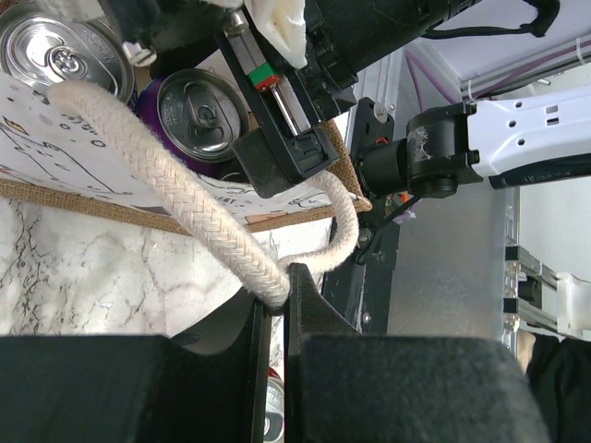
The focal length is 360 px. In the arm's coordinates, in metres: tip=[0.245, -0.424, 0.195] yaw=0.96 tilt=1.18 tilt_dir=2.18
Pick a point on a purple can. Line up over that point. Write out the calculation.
Purple can: at (191, 108)
Spot straight below the gripper: (144, 280)
Gap right in the picture: about -0.020 m (measured parallel to the ground, though from here the point appears right of the landing spot)
Gap up in the picture: about 0.089 m
Picture right, in the arm's axes = (cos(yaw), sin(yaw)) = (cos(0.96), sin(0.96)) = (0.574, 0.819)
Picture up, in the arm's axes = (-sin(yaw), cos(yaw)) = (-0.819, 0.574)
Move = gap right * picture right + gap up * picture up = -0.020 * (0.574, 0.819) + 0.089 * (-0.819, 0.574) = (-0.084, 0.035) m
Goal = tip + move = (0.245, -0.424) + (-0.084, 0.035) = (0.161, -0.389) m
Distance to move = sqrt((-0.084)^2 + 0.035^2) = 0.091 m
Already lined up (within 0.02 m)? 0.091 >= 0.02, so no
